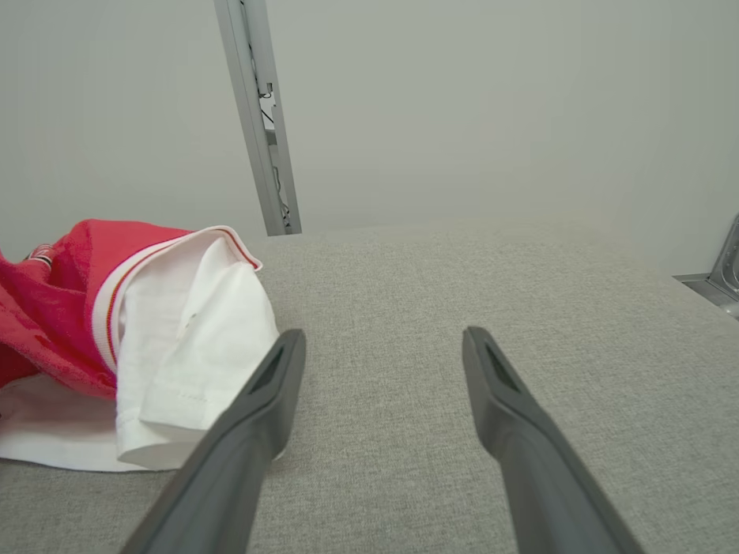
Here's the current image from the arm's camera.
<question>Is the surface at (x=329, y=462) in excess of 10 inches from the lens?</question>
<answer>No.</answer>
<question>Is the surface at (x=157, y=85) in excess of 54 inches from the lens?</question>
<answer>No.</answer>
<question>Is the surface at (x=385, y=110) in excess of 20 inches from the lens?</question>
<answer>Yes.</answer>
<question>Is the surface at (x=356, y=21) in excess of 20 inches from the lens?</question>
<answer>Yes.</answer>
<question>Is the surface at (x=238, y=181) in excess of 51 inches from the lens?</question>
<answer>No.</answer>
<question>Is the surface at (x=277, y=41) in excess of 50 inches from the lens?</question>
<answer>No.</answer>
